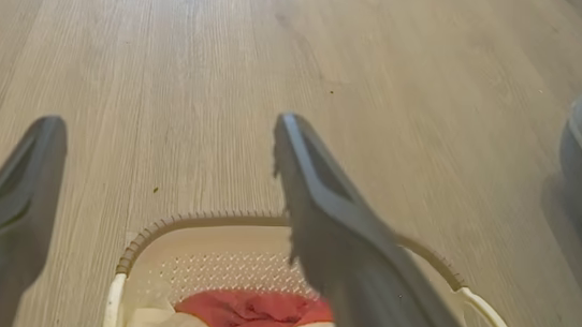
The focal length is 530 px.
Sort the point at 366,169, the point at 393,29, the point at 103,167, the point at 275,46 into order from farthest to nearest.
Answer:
the point at 393,29 → the point at 275,46 → the point at 366,169 → the point at 103,167

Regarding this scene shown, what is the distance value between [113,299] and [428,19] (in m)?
0.907

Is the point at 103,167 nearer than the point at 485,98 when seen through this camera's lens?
Yes

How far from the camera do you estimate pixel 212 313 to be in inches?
21.05

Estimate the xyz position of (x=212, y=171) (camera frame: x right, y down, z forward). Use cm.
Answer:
(-10.4, 1.0, 69.0)

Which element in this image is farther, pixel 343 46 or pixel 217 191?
pixel 343 46

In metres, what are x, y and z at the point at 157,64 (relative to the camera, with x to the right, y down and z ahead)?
(-0.205, -0.150, 0.781)

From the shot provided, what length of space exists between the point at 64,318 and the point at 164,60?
1.364ft

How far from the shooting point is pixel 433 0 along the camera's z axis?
115.6 cm

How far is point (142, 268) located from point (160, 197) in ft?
0.682

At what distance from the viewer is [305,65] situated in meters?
0.886

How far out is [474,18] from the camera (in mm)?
1143

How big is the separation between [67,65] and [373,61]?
523 mm

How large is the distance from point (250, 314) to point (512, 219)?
0.426 m

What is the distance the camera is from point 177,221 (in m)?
0.446

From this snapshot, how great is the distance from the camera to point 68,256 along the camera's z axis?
55.8cm

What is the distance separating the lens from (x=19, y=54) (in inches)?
27.92

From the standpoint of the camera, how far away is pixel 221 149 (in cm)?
71.5

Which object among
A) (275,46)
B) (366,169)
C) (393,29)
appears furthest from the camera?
(393,29)

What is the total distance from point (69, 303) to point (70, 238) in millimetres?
72

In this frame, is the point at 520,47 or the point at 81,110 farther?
the point at 520,47

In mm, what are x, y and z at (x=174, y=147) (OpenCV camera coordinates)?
(-155, -20, 693)

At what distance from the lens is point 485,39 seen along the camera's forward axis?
110.1 cm
